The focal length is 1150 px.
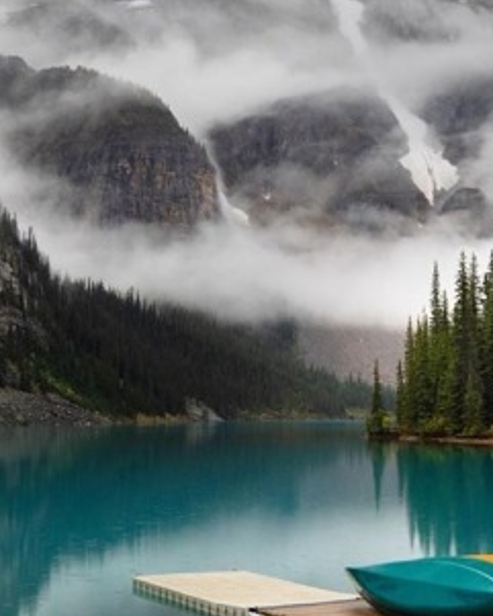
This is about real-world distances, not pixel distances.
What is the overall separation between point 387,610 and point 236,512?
35551 millimetres

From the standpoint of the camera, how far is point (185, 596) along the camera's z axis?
3152 cm

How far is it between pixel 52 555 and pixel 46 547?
7.54ft

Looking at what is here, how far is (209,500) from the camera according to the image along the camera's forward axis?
67238 millimetres

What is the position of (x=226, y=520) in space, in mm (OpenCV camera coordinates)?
(-1015, 10498, 56188)

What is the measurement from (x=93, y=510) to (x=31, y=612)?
27.3 m

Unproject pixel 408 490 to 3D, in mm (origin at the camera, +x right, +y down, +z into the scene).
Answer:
(10347, 11719, 72582)

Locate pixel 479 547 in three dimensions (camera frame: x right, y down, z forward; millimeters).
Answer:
(9084, 9362, 43770)

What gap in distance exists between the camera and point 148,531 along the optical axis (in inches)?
1989

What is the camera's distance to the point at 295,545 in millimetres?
46601

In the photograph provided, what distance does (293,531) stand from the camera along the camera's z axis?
51.7 meters

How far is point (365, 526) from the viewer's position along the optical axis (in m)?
53.1

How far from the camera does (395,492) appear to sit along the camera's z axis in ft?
235

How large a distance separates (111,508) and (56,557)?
682 inches

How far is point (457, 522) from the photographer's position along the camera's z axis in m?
52.9

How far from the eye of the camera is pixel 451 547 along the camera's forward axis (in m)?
44.3
